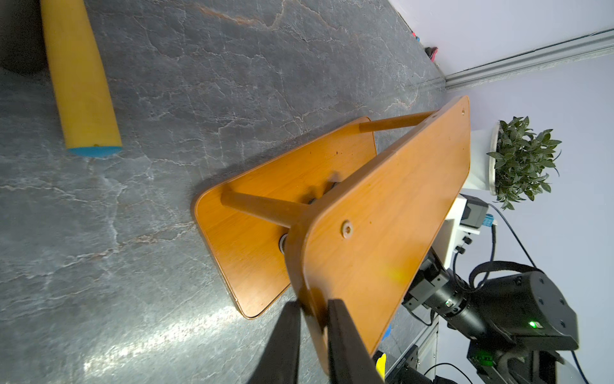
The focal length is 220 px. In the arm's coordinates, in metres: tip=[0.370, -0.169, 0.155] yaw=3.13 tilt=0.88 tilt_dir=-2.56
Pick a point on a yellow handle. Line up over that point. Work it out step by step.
Yellow handle: at (90, 130)
Where the gripper would land: (309, 311)
Offset right in the picture ≈ -0.067 m
Offset up in the picture ≈ 0.082 m
Picture right, in the arm's axes = (cos(yaw), sin(yaw)) = (cos(3.13), sin(3.13)) = (-1.000, 0.012)
Picture up, in the arm's axes = (-sin(yaw), cos(yaw)) = (-0.012, -1.000)
Move = offset right · picture right + offset up · picture up = -0.067 · (-1.000, 0.012) + 0.082 · (-0.012, -1.000) = (0.066, -0.083) m
New position = tip + move = (0.370, -0.169) + (0.066, -0.083) = (0.436, -0.252) m
Distance to move = √(0.066² + (-0.083)²) = 0.106 m
Lined up before the move (within 0.02 m)? 0.106 ≥ 0.02, so no
